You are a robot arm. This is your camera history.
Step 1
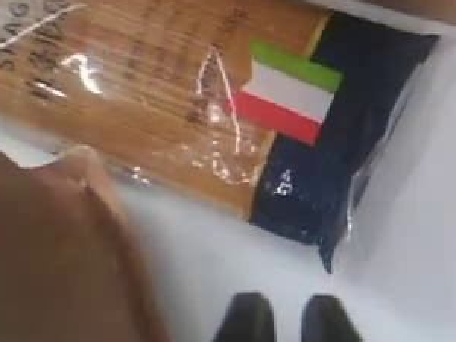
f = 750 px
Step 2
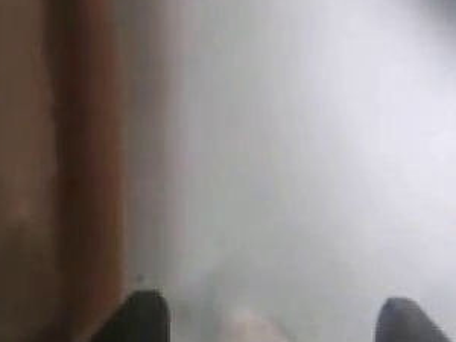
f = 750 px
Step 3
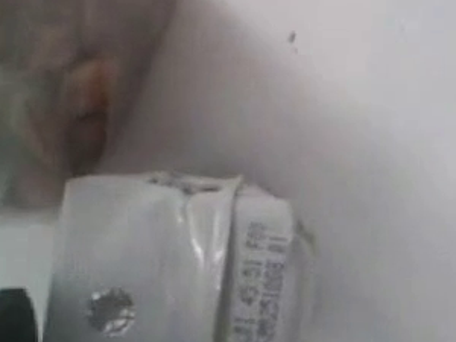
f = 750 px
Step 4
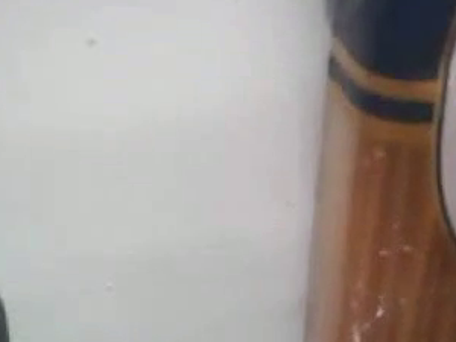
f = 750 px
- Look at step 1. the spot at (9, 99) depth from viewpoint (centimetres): 29
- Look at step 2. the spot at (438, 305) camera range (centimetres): 13
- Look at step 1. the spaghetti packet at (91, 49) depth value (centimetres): 28
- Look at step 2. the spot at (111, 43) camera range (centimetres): 13
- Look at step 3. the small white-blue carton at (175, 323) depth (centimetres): 12
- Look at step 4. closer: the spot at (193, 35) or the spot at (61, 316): spot at (193, 35)
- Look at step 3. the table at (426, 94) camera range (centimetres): 23
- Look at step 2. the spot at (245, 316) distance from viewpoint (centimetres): 13
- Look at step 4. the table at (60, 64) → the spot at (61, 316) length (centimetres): 6
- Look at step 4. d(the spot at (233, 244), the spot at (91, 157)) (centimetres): 4
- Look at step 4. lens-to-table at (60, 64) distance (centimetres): 15
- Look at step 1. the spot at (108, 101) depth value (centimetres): 28
